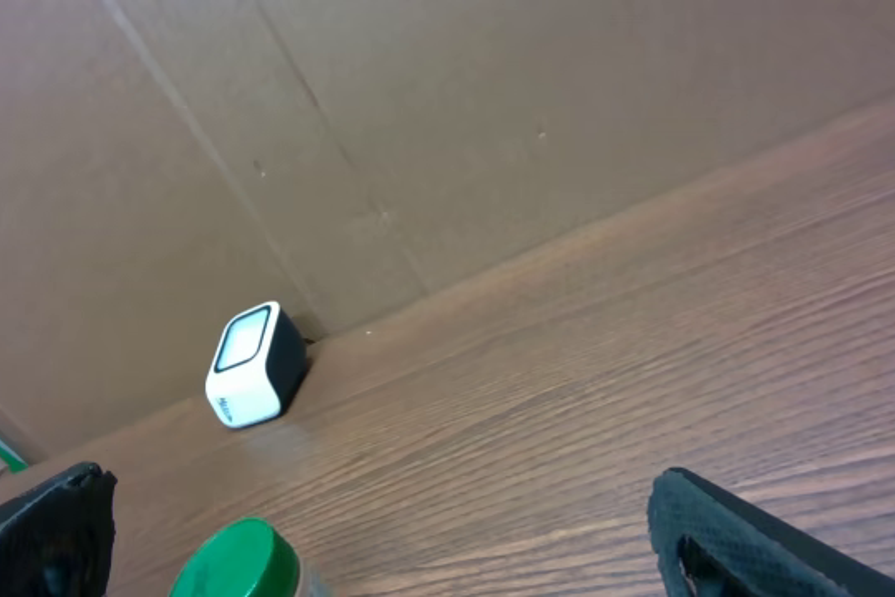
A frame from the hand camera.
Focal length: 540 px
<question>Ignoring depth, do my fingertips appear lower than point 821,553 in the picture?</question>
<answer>no</answer>
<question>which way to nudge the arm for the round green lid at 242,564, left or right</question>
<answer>left</answer>
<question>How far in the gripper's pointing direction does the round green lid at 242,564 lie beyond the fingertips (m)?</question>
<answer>around 0.119 meters</answer>
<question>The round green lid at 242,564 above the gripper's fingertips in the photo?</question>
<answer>no</answer>
